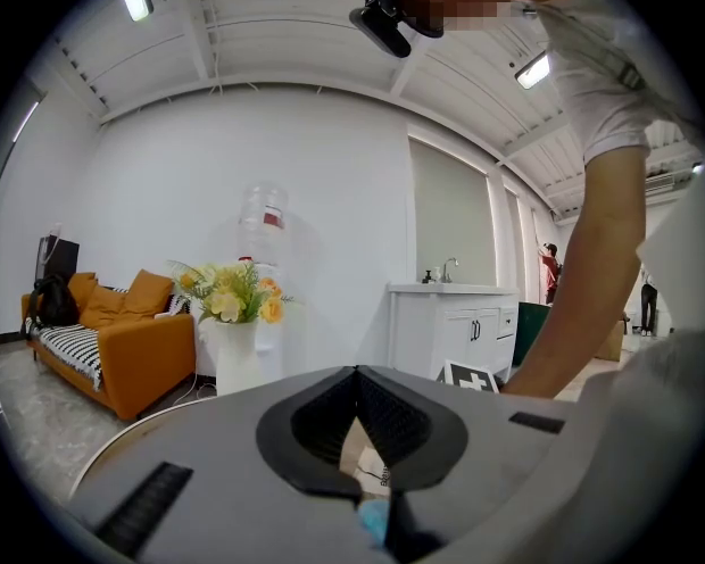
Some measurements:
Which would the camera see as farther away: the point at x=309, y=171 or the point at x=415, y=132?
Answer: point at x=415, y=132
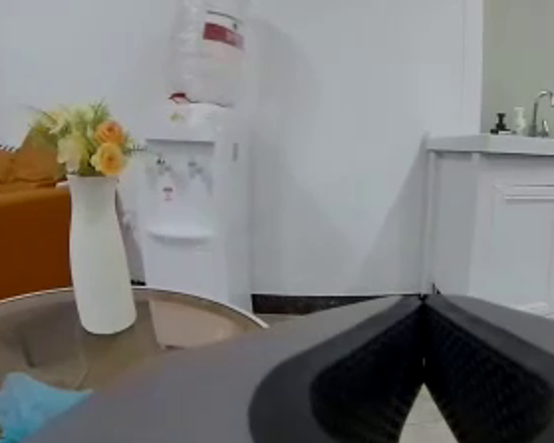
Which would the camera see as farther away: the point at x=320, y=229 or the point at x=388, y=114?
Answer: point at x=320, y=229
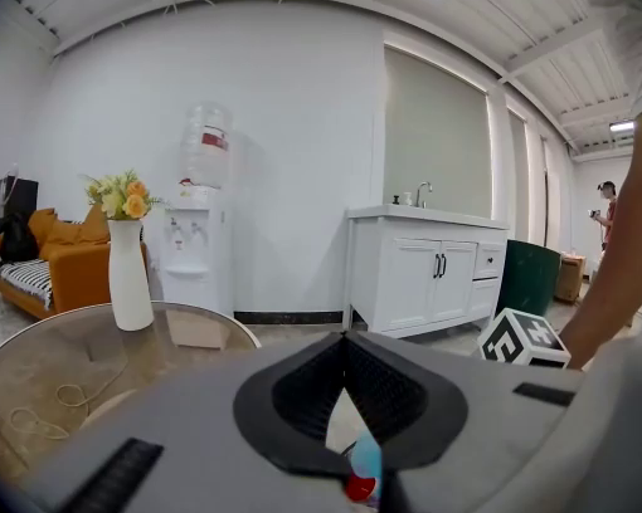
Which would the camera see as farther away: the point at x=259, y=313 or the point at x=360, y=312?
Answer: point at x=259, y=313
